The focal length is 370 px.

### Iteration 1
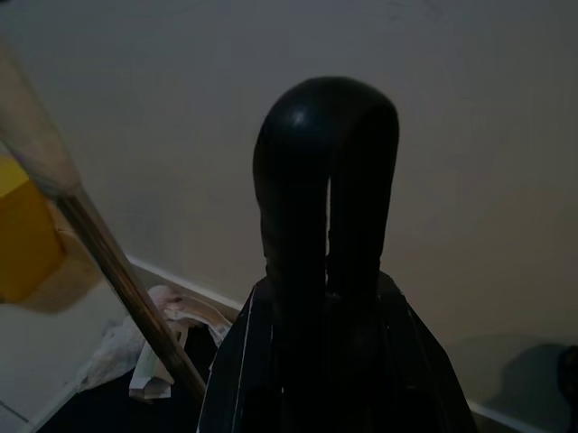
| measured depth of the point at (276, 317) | 6.9 cm |
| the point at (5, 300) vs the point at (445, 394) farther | The point at (5, 300) |
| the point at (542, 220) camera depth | 37.0 cm |
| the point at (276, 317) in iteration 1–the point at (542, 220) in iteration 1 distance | 39.8 cm |

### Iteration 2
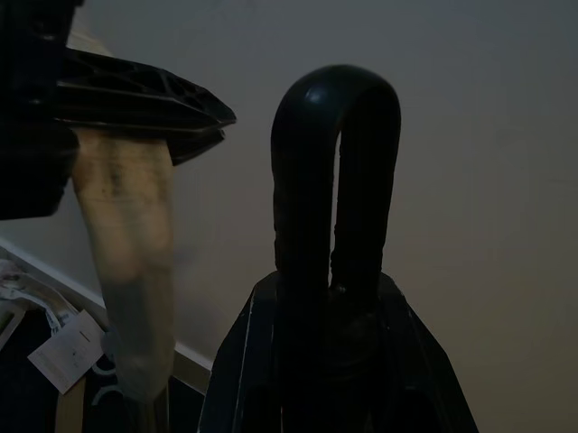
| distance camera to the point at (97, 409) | 56.1 cm |
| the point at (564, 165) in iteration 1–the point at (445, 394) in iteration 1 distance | 36.4 cm |
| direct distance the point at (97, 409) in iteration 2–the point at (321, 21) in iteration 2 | 62.3 cm |
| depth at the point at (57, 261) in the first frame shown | 86.1 cm |
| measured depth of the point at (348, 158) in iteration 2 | 6.8 cm |
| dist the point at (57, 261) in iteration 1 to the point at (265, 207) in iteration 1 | 97.8 cm |
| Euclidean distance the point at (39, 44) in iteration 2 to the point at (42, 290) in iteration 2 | 68.3 cm |
